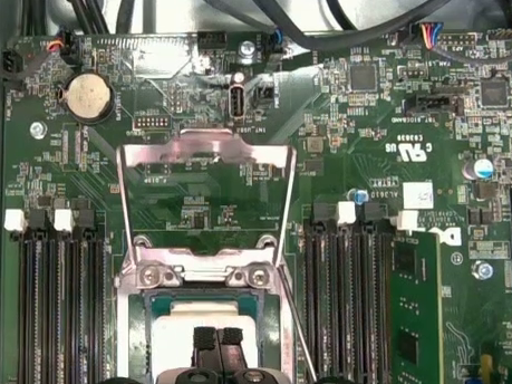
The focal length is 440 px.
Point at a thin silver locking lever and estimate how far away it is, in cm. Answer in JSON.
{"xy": [295, 326], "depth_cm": 18.9}
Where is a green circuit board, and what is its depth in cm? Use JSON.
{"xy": [373, 125], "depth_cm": 19.6}
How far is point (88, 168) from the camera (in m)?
0.20
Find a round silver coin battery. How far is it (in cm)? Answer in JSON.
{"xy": [88, 99], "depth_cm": 19.4}
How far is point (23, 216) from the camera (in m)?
0.18
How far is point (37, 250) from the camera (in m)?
0.19
